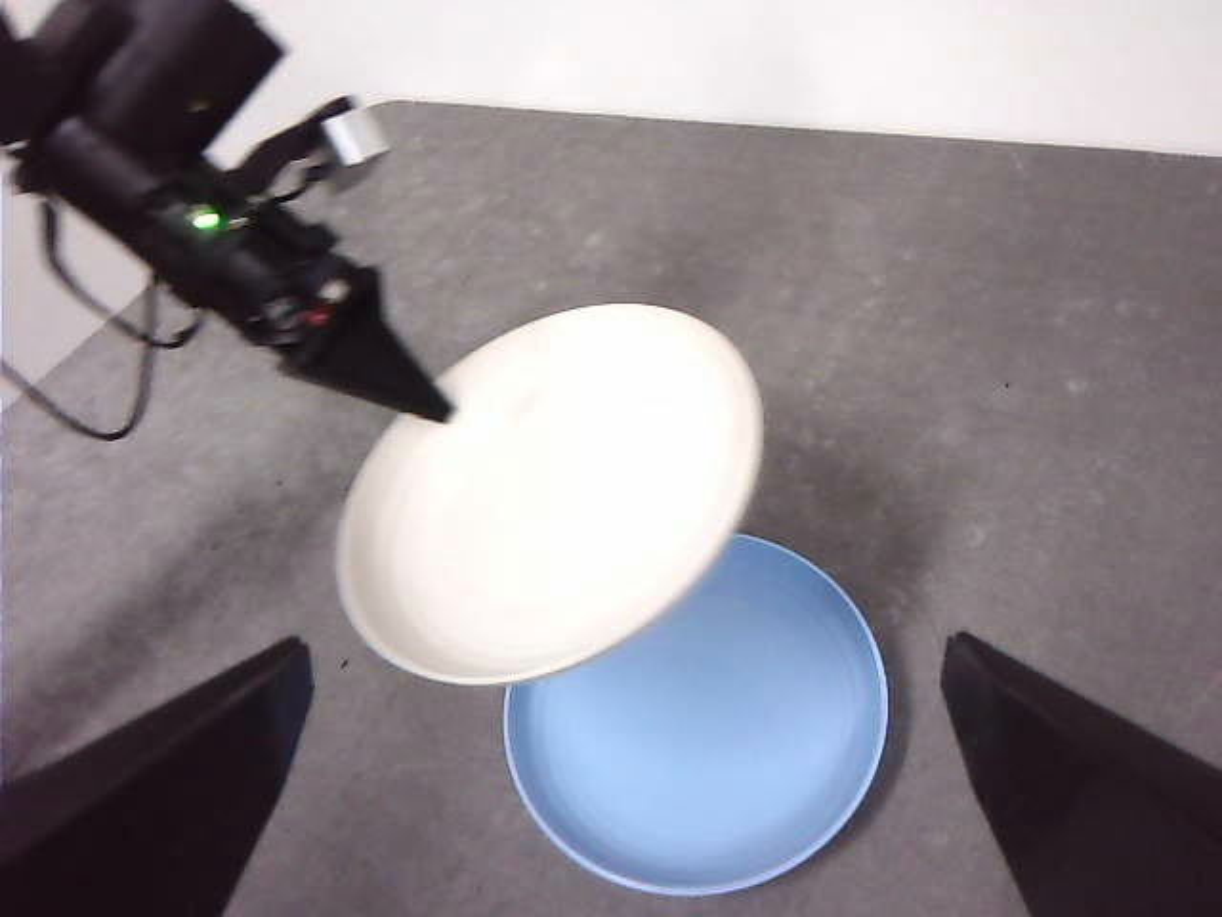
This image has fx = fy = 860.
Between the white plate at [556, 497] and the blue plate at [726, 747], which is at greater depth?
It's the blue plate.
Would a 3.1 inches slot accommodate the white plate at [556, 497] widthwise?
No
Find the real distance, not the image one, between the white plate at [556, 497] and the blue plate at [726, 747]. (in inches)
roughly 6.7 inches
